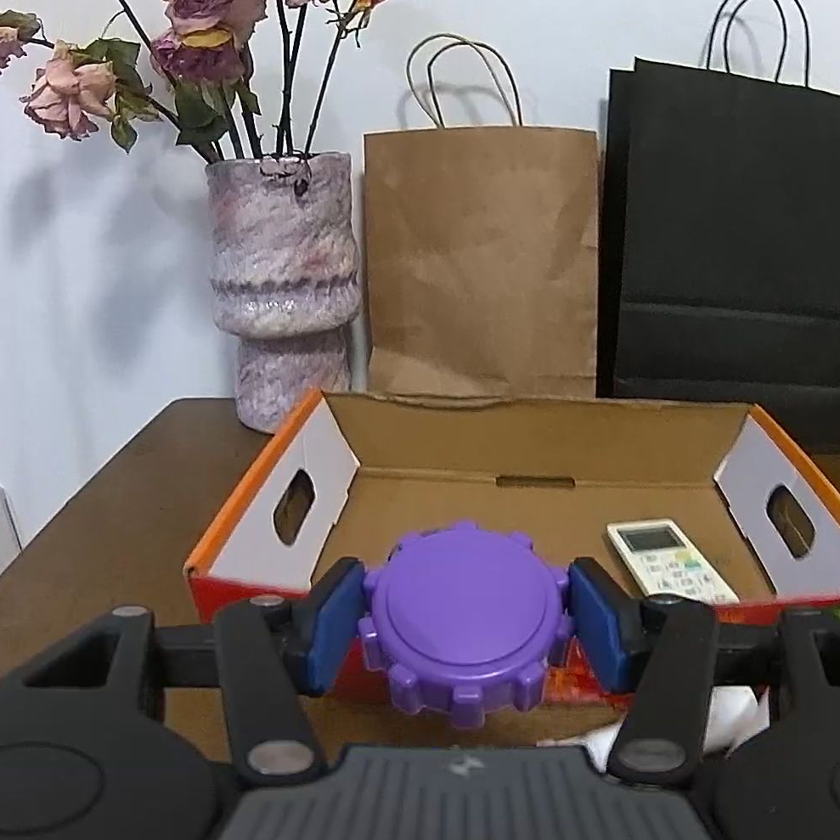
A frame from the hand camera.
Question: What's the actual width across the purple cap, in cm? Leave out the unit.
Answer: 4.7

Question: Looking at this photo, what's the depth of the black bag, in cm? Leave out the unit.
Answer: 46.3

